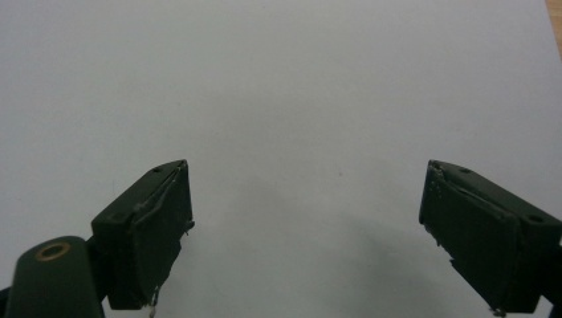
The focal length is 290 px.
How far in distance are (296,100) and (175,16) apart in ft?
0.36

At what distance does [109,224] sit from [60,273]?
0.01m

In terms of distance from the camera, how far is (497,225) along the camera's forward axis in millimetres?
66

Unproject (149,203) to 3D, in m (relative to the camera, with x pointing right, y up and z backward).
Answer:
(-0.032, -0.011, -0.069)

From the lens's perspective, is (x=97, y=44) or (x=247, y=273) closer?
(x=247, y=273)

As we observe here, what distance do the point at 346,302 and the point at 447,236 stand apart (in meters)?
0.05

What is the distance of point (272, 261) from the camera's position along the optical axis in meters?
0.12

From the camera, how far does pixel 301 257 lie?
122 mm

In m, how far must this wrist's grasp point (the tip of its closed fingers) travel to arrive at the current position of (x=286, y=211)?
0.03

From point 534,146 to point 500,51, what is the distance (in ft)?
0.26

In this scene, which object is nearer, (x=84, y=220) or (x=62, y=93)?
(x=84, y=220)

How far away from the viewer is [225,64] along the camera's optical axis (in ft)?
0.58

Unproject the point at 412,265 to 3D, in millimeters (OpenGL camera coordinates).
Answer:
(57, -46, -123)

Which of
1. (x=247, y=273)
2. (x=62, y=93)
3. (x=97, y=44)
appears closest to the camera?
(x=247, y=273)

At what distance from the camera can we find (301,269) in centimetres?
12.0

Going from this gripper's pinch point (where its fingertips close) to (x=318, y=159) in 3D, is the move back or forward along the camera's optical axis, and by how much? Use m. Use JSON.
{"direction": "forward", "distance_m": 0.034}

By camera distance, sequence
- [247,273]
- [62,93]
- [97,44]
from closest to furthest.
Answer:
[247,273]
[62,93]
[97,44]

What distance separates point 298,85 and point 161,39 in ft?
0.32

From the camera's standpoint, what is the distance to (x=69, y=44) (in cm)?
18.1

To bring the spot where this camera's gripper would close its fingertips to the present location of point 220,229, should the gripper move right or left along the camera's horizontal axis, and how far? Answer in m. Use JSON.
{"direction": "left", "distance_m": 0.035}

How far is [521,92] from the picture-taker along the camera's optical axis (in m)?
0.18

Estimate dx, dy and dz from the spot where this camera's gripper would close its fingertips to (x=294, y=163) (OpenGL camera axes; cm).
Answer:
(-0.2, 0.4, -3.2)

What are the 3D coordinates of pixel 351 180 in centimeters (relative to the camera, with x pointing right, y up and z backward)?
(3.5, -1.1, -14.1)

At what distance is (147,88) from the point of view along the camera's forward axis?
0.540 ft

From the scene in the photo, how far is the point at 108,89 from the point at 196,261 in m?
0.11

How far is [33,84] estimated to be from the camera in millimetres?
162

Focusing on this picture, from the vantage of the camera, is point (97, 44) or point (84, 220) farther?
point (97, 44)
